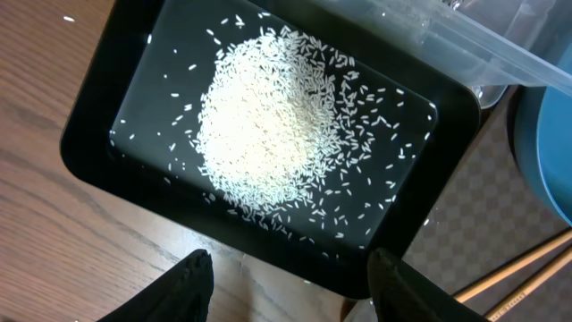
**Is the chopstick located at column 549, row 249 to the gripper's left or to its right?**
Right.

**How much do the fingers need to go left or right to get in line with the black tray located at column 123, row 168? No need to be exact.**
Left 14 cm.

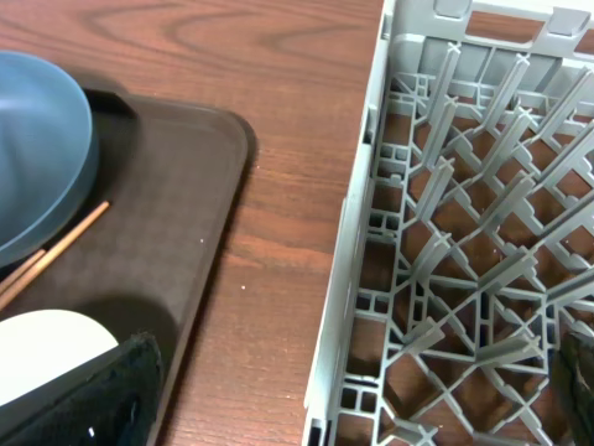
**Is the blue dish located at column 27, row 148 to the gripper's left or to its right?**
Left.

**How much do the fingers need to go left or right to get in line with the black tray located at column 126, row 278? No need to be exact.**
Left 18 cm.

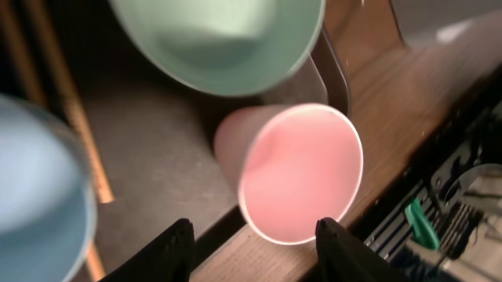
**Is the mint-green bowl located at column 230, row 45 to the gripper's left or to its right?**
Left.

